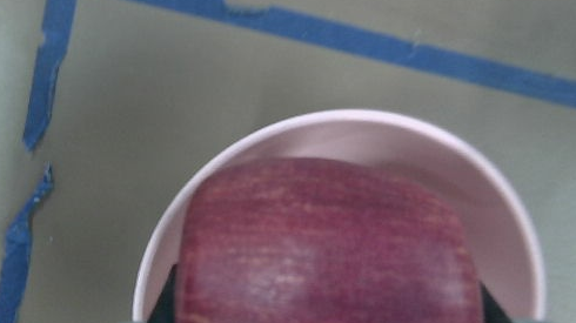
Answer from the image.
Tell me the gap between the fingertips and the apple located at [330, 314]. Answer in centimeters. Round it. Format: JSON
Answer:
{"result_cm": 5}
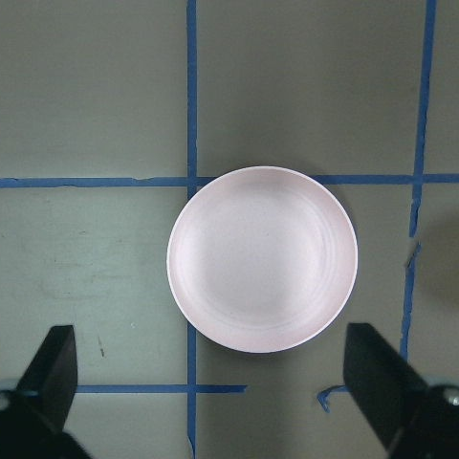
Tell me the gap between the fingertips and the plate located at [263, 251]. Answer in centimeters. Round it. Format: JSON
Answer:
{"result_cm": 33}
